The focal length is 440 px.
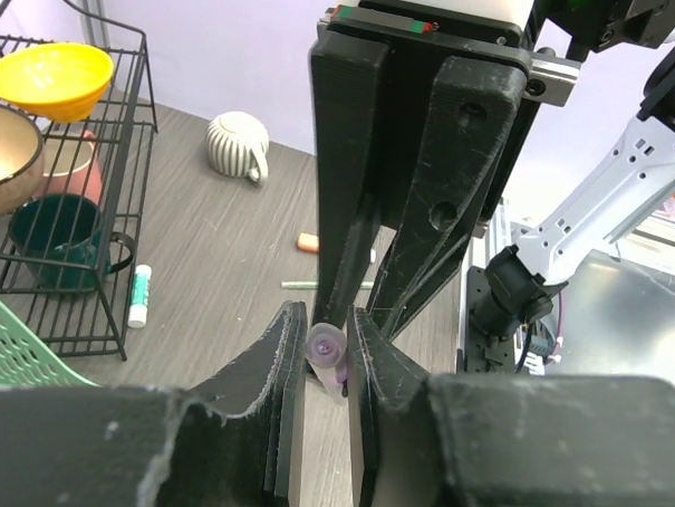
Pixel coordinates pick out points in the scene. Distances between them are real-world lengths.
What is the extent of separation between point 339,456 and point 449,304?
27.9 cm

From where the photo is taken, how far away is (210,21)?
0.722 meters

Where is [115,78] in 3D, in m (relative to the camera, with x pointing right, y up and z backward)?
(-0.418, 0.329, -0.819)

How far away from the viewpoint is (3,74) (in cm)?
47.2

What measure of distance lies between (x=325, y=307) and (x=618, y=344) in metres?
0.681

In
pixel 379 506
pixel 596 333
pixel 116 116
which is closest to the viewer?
pixel 379 506

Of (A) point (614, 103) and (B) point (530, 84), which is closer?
(B) point (530, 84)

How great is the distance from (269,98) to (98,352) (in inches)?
20.78

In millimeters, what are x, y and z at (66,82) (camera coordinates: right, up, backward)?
(-313, 198, -502)

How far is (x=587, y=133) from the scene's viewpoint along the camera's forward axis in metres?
0.722

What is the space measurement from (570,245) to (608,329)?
0.295 m

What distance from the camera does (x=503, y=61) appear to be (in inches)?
4.57

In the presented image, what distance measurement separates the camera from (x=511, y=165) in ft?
0.536

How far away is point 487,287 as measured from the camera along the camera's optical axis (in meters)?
0.660

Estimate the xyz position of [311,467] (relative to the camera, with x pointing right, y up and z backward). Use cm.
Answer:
(-2.7, -22.6, -45.8)

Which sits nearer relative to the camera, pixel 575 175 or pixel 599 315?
pixel 599 315

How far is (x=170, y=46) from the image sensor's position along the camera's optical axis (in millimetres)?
769

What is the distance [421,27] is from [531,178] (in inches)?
29.95

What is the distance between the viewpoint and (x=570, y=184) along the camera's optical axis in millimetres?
794

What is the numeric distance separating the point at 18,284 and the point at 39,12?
434mm

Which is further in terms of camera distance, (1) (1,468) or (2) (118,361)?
(2) (118,361)

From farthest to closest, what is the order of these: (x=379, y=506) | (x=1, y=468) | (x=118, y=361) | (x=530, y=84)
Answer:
(x=118, y=361), (x=530, y=84), (x=379, y=506), (x=1, y=468)

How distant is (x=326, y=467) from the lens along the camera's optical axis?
0.461m
